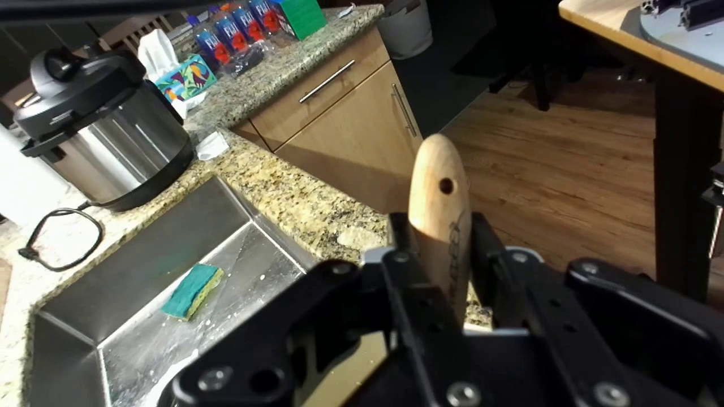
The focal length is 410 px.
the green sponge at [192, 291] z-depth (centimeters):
79
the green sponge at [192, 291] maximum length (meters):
0.11
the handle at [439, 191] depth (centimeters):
15
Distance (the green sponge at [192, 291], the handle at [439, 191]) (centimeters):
75
